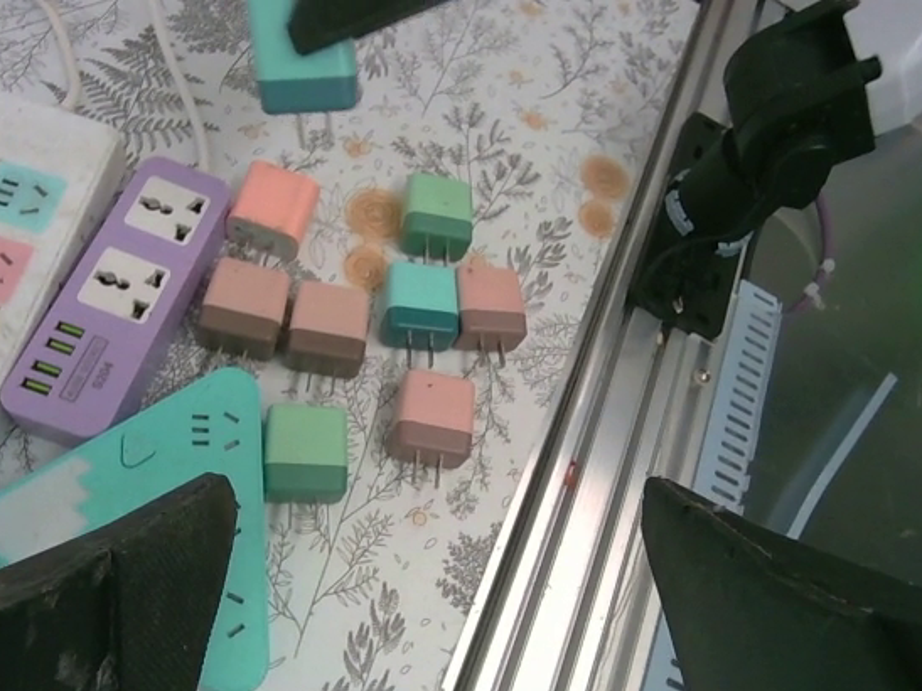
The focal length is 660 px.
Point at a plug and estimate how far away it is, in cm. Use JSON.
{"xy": [243, 307], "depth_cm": 34.2}
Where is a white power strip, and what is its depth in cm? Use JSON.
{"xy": [4, 201], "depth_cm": 32.3}
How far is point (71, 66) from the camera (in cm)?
39.2
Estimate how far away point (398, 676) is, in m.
0.326
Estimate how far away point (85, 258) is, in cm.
32.4
